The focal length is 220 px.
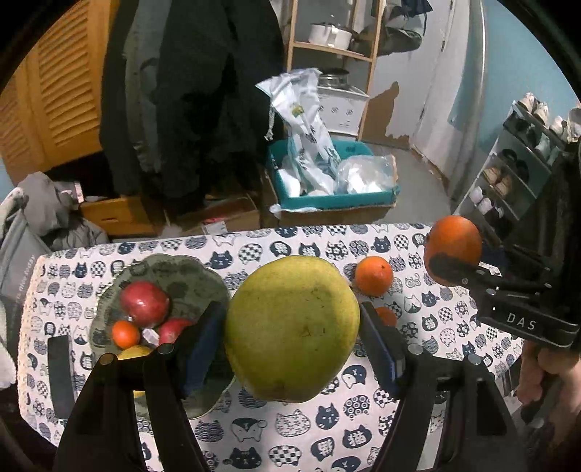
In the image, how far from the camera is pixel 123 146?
0.42 meters

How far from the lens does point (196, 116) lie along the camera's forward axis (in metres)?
0.41

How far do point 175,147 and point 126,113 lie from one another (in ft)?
0.58

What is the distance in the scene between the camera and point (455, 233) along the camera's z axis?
0.14m

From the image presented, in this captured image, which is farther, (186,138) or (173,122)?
(186,138)

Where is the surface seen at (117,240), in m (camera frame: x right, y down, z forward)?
(-0.759, -0.021, 0.771)

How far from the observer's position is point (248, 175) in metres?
0.68

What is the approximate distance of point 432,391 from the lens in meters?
0.05

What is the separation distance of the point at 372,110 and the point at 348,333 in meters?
1.80

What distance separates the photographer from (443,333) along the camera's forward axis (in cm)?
32.0

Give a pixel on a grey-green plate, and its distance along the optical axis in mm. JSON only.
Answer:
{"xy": [189, 269], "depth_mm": 325}

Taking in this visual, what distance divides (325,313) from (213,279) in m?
0.24

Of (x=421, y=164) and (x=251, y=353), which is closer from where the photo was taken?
(x=251, y=353)

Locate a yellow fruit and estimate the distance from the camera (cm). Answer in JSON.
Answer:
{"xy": [136, 351], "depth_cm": 21.8}

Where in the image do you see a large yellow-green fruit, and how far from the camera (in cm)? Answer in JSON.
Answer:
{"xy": [292, 329], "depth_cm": 8.4}

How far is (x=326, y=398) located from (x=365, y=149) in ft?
2.44

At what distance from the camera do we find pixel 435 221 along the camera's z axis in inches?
44.15

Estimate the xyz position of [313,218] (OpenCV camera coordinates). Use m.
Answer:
(0.062, -0.069, 0.570)

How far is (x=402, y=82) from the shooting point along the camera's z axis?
3.924ft

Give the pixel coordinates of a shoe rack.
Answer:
(508,182)

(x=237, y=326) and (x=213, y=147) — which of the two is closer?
(x=237, y=326)
